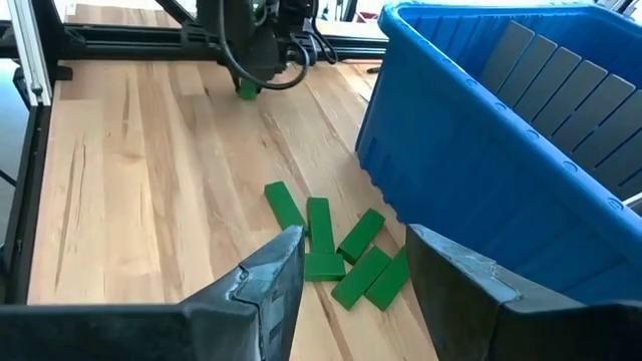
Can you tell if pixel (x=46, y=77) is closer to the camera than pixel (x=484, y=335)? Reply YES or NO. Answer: NO
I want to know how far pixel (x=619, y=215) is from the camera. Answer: 18.3 centimeters
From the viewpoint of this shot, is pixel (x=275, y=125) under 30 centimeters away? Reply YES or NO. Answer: NO
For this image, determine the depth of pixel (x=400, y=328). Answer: 31.6 centimeters
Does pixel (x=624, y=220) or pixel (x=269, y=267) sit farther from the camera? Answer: pixel (x=624, y=220)
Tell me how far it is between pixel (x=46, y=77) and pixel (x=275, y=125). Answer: 29.1 centimeters
